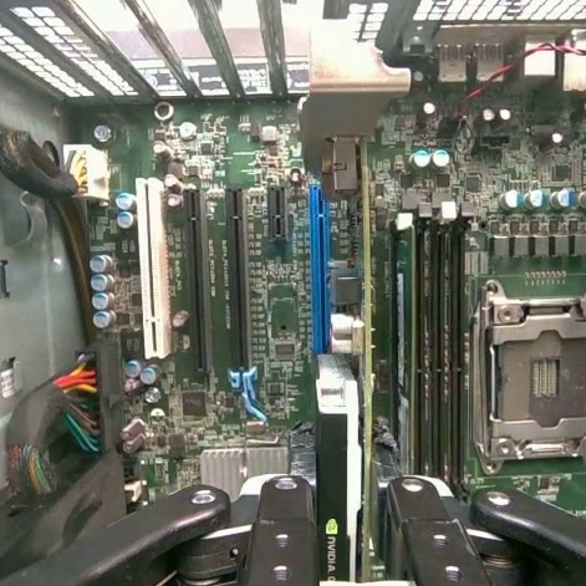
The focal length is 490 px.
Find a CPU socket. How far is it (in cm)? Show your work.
Pixel: (543, 351)
Edges: (544, 299), (544, 458)
Apparent span = 458 - 299 = 159 px
Actual span: about 8.4 cm
Distance = focal length * actual span / apparent span = 490 * 8.4 / 159 = 25.9 cm
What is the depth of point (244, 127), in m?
0.241
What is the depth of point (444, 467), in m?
0.255
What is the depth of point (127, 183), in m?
0.242
